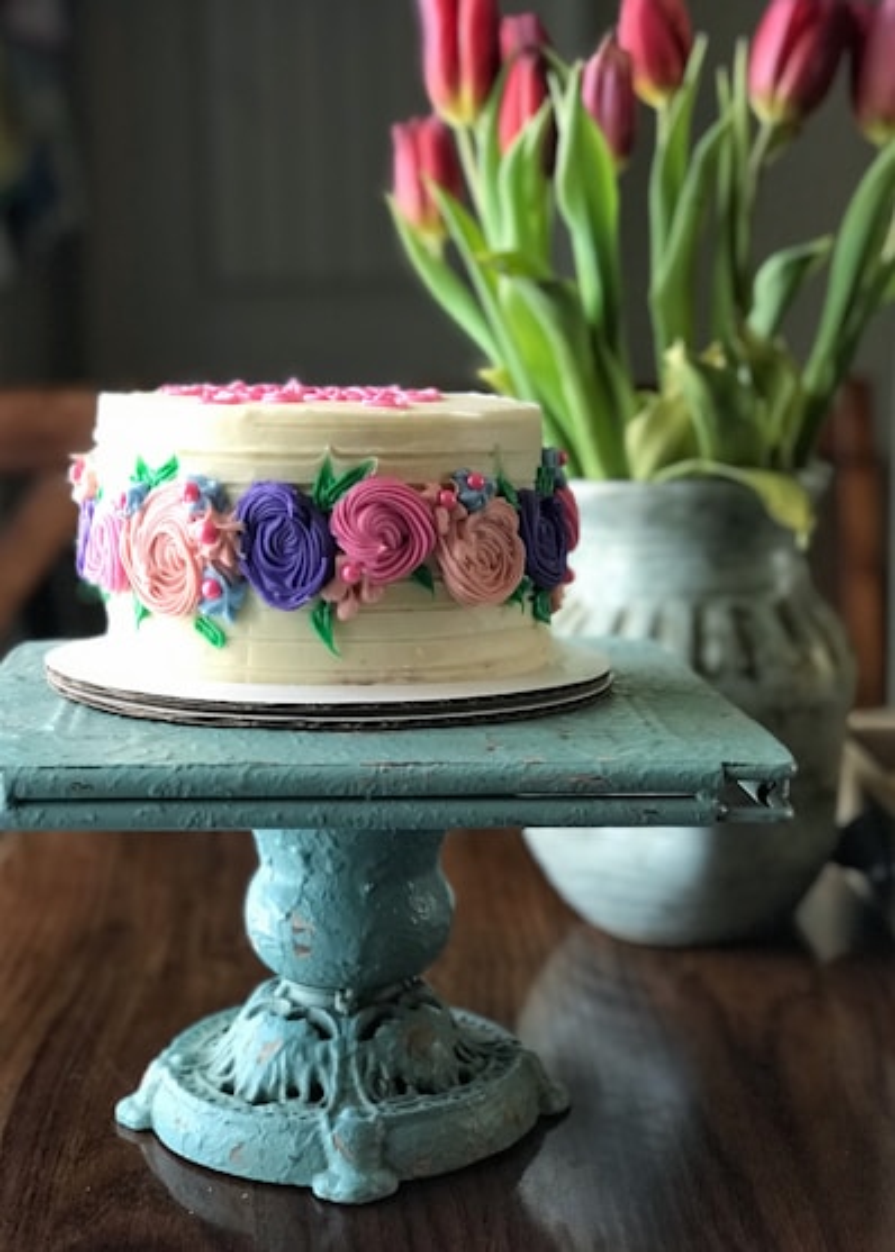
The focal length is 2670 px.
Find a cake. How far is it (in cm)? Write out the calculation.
Position in the image: (324, 533)
Edges: (82, 524), (572, 542)
Apparent span = sqrt((572 - 82)**2 + (542 - 524)**2) = 490 px
Real span ~ 22.2 cm
Depth = focal length * real span / apparent span = 2670 * 22.2 / 490 = 121.0 cm
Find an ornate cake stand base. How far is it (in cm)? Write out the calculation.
Position in the image: (342, 1032)
Edges: (302, 1185), (405, 830)
Apparent span = sqrt((405 - 302)**2 + (1185 - 830)**2) = 370 px
Real span ~ 17.4 cm
Depth = focal length * real span / apparent span = 2670 * 17.4 / 370 = 125.6 cm
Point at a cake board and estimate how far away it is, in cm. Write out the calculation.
Position in the image: (324, 700)
Edges: (50, 682), (608, 691)
Apparent span = sqrt((608 - 50)**2 + (691 - 682)**2) = 558 px
Real span ~ 25.0 cm
Depth = focal length * real span / apparent span = 2670 * 25.0 / 558 = 119.6 cm
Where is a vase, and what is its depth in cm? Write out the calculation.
Position in the image: (740, 650)
Edges: (709, 479), (709, 942)
Apparent span = 942 - 479 = 463 px
Real span ~ 26.2 cm
Depth = focal length * real span / apparent span = 2670 * 26.2 / 463 = 151.1 cm
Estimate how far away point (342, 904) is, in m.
1.246
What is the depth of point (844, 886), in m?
1.650
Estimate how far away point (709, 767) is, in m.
1.143
